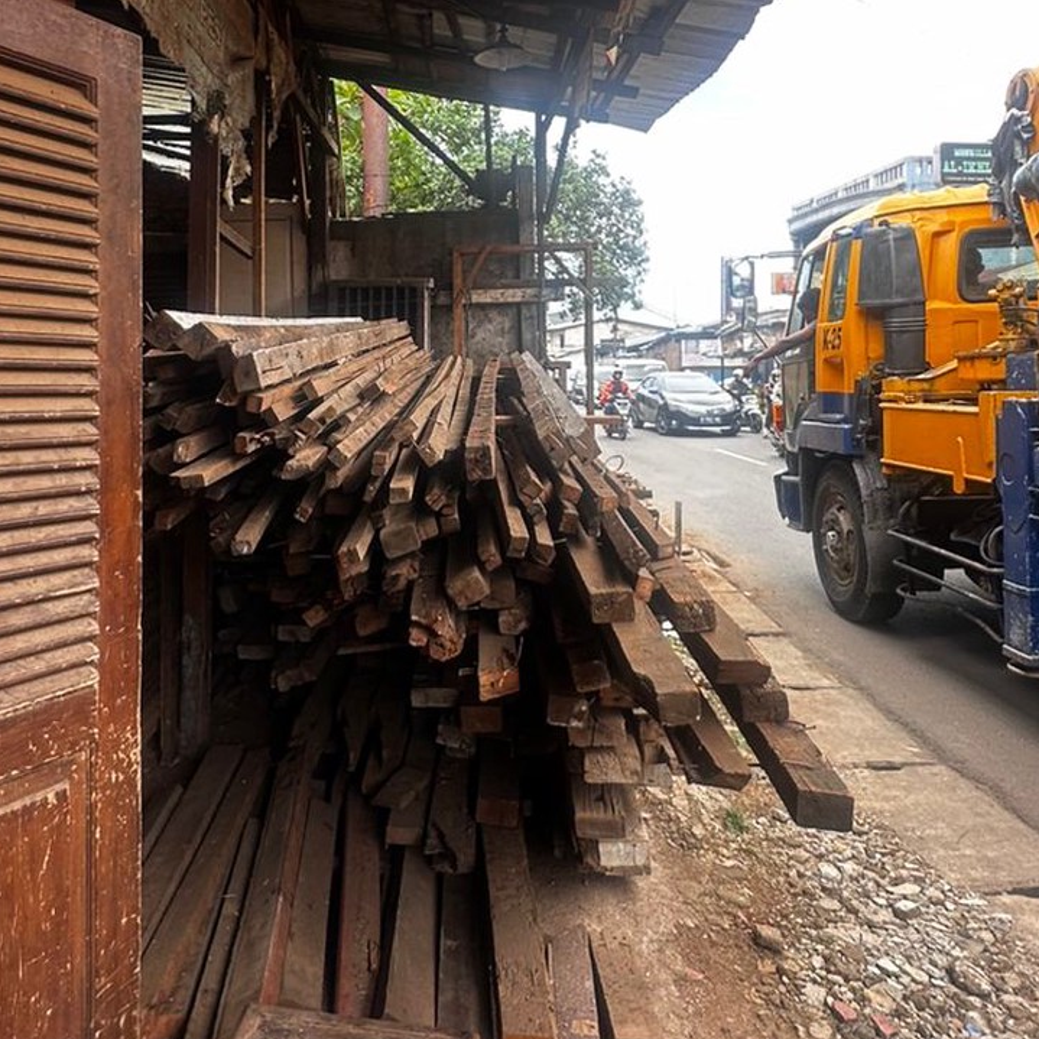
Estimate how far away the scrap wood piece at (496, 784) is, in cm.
334.6
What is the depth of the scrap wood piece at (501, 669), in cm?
265.6
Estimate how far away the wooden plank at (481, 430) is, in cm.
272.7
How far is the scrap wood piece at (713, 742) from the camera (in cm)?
257.2
